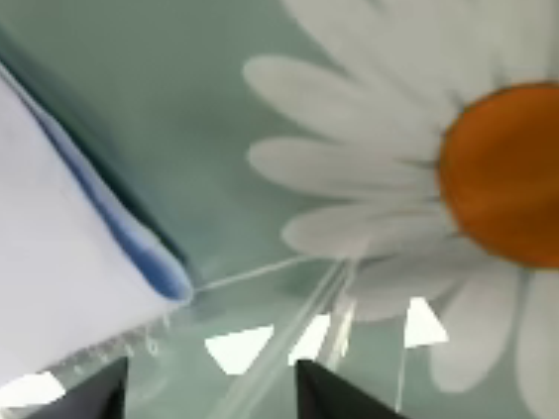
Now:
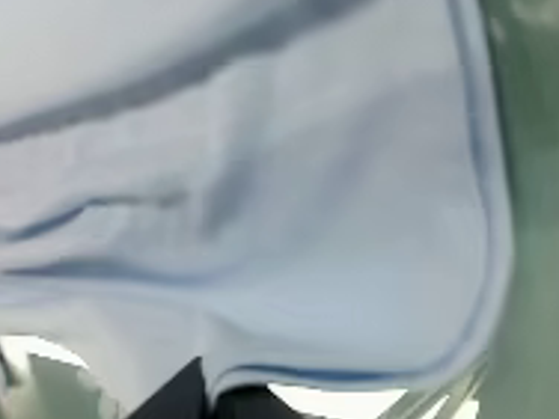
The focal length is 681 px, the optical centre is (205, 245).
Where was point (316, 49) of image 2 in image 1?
out of view
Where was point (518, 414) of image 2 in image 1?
[246, 260]
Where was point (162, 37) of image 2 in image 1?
out of view
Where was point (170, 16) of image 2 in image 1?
out of view
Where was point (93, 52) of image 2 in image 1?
out of view
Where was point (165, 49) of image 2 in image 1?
out of view
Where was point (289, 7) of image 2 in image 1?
out of view
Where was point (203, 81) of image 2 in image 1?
out of view
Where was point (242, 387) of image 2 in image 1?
on the gripper
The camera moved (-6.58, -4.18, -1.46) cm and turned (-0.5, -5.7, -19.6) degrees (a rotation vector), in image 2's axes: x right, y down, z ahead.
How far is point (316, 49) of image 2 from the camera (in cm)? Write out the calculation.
Match in image 1: out of view, so can't triangulate
Estimated depth ≈ 21.1 cm
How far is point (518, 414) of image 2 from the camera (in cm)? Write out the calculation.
Match in image 1: (246, 260)
Lens distortion: small
Without the rotation = (246, 260) rotated by (0.5, 5.7, 19.6) degrees = (307, 279)
Shift in x = 307 - 518 = -211 px
Pixels from centre = 307 - 205 = 102 px
Depth = (focal length · move right - pixels from centre · move ahead) / shift = (681 · (-6.58) - 102 · (-1.46)) / (-211) = (-4480.98 - (-148.92)) / (-211) = -4332.06 / (-211) = 20.5 cm
